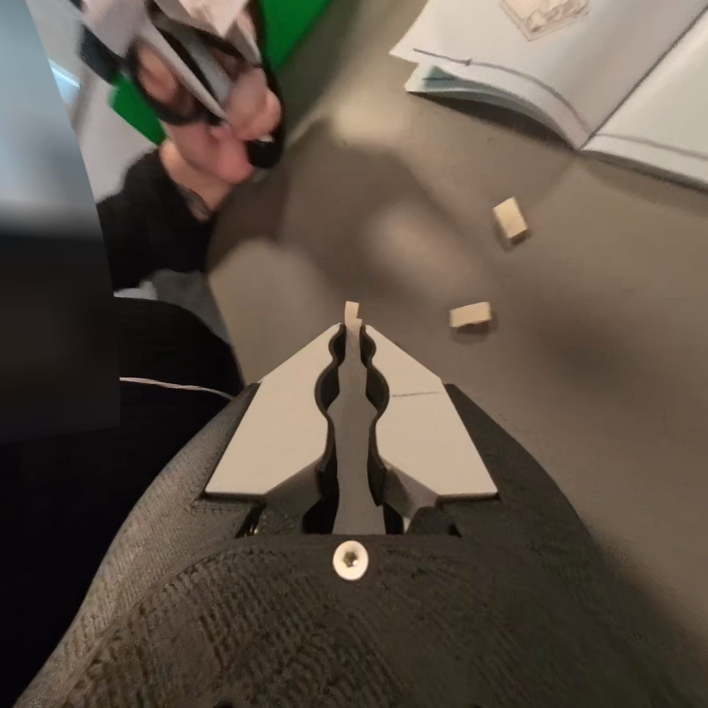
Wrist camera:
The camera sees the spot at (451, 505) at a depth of 6.3 cm.
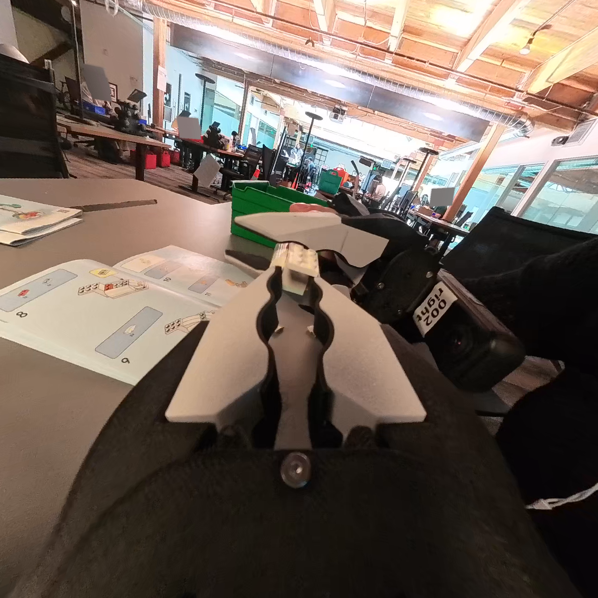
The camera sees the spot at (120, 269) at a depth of 28.5 cm.
